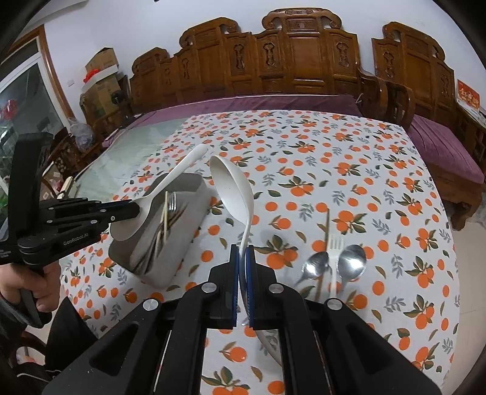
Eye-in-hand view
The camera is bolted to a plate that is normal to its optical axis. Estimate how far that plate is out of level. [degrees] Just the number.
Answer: 45
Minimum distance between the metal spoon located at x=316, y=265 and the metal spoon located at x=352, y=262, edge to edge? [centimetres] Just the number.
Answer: 1.3
